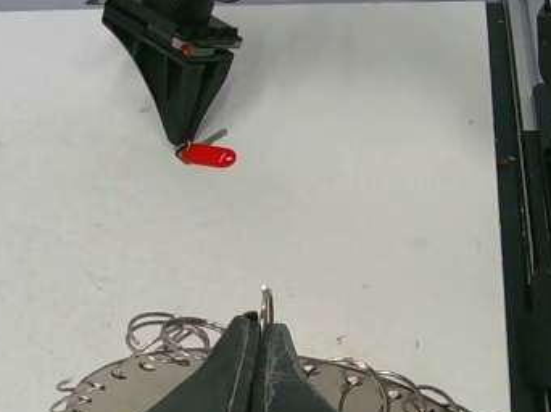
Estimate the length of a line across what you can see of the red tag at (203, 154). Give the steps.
True size ≈ 4.8 cm
Endpoints: (181, 151), (234, 159)
Size in pixels = √((234 − 181)² + (159 − 151)²) = 54 px
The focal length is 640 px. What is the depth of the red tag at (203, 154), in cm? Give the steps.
Distance = focal length × true size / size in pixels = 640 × 4.8 / 54 = 56.9 cm
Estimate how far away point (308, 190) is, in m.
0.51
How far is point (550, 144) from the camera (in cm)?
49.2
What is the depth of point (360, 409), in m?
0.38
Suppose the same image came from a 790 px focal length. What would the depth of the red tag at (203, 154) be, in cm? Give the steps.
Distance = focal length × true size / size in pixels = 790 × 4.8 / 54 = 70.2 cm
